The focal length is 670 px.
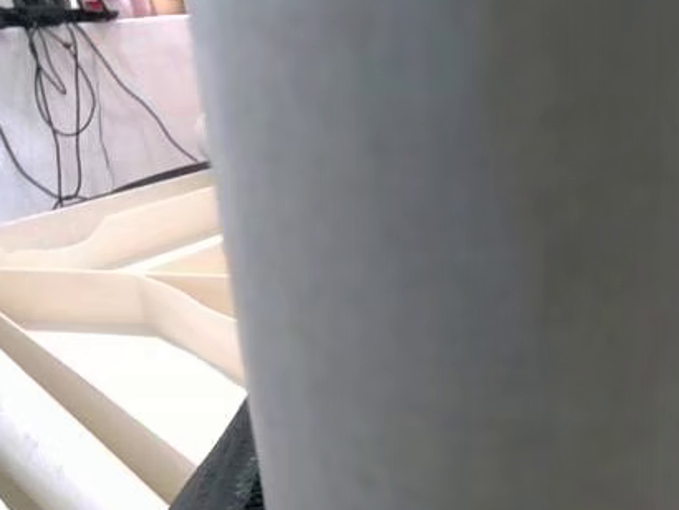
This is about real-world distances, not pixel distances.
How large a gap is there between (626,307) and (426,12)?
24mm

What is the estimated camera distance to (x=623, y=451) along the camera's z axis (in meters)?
0.048

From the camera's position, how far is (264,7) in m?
0.045

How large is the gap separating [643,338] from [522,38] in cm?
2.2

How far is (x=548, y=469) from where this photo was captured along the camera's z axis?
4.9 centimetres

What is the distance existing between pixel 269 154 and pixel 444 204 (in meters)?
0.013

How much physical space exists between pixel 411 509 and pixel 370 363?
0.013m

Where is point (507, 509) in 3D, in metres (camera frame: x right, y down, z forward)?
(0.013, 0.020, 0.051)

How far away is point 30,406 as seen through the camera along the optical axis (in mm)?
217

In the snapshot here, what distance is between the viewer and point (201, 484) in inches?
2.68

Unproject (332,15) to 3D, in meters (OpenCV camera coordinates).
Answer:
(0.000, -0.015, 0.042)

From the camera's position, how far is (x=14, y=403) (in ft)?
0.719

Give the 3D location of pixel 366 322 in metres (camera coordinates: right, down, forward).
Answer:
(0.002, 0.005, 0.049)

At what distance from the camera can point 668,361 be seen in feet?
0.150

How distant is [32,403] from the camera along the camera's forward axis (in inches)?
8.63

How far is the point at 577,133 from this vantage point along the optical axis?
1.63 inches
